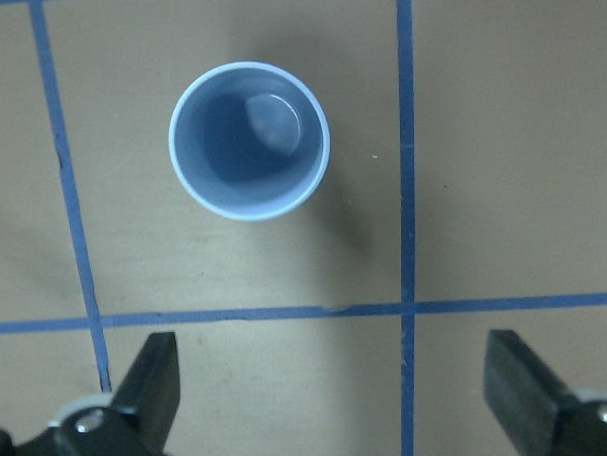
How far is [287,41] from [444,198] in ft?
0.500

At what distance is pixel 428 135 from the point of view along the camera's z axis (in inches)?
13.79

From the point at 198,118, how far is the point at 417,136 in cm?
15.3

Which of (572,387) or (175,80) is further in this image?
(572,387)

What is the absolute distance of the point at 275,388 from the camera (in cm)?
40.5

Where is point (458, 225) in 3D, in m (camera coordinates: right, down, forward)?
(0.110, -0.002, 0.367)

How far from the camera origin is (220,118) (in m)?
0.333

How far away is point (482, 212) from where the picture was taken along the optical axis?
364mm

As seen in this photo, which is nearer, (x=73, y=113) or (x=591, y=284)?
(x=73, y=113)

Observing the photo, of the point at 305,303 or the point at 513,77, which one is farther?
the point at 305,303

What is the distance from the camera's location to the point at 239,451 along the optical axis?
42.1 cm

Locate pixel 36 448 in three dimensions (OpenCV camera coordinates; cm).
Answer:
(-5.2, 4.3, 10.0)

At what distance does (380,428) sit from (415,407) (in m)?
0.033

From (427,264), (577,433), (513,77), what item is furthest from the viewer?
(427,264)

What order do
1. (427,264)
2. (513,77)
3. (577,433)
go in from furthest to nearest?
(427,264)
(513,77)
(577,433)

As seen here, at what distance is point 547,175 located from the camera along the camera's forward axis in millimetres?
356

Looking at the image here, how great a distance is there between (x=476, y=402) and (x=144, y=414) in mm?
350

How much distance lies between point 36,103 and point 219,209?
189mm

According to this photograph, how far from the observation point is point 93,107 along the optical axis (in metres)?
0.350

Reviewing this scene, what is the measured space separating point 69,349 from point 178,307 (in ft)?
0.313

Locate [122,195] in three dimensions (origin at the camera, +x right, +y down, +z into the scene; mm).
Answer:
(-130, -23, 366)

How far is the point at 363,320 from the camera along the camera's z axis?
0.388 meters

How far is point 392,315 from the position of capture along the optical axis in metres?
0.386
